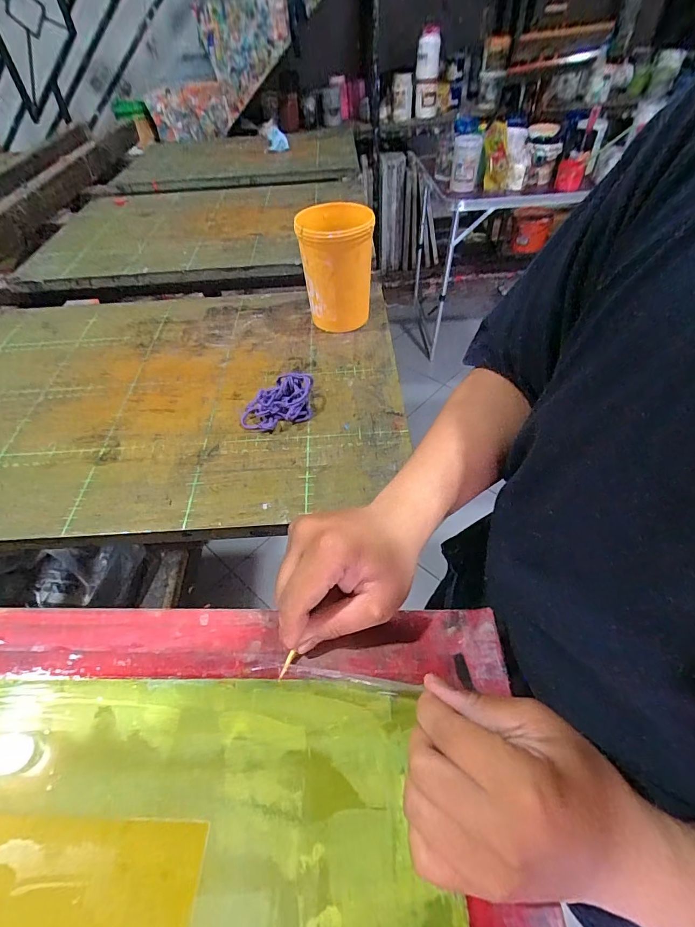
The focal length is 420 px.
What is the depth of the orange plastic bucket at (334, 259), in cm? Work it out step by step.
Edge pixels: (334, 201), (334, 334)
Physical size ≈ 16.2 cm
Size in pixels = 334 - 201 = 133 px
Depth = focal length × physical size / size in pixels = 420 × 16.2 / 133 = 51.2 cm
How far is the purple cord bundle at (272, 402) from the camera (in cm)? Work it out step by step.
Edge pixels: (241, 417), (311, 394)
Physical size ≈ 7.5 cm
Size in pixels = √((311 - 241)² + (417 - 394)²) = 74 px
Depth = focal length × physical size / size in pixels = 420 × 7.5 / 74 = 42.6 cm
